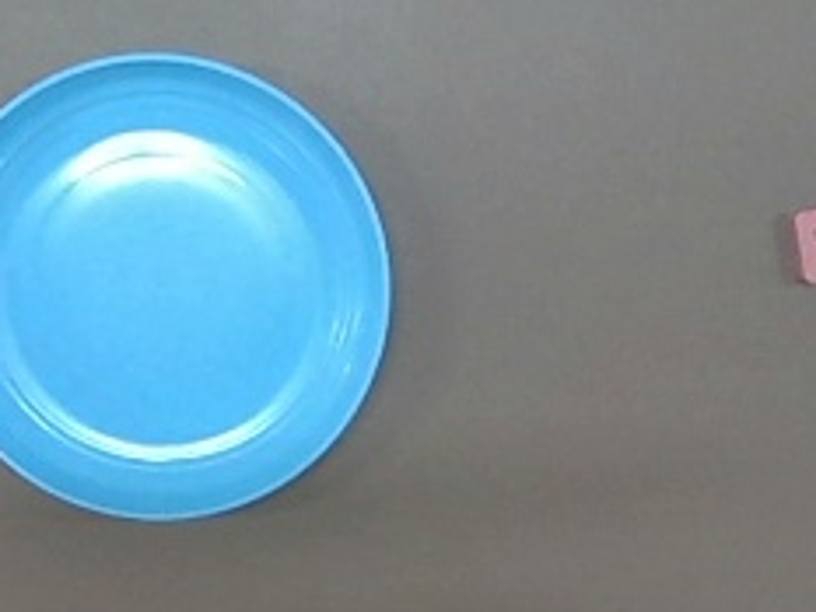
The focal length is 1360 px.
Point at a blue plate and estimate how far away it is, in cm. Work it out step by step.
Pixel: (152, 250)
Endpoints: (155, 54), (155, 519)
Span in pixels = 519 − 54 = 465 px
Actual span ≈ 19.9 cm
Depth = focal length × actual span ÷ span in pixels = 1360 × 19.9 ÷ 465 = 58.2 cm
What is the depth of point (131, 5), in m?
0.58
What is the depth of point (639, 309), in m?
0.61
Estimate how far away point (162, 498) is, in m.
0.60
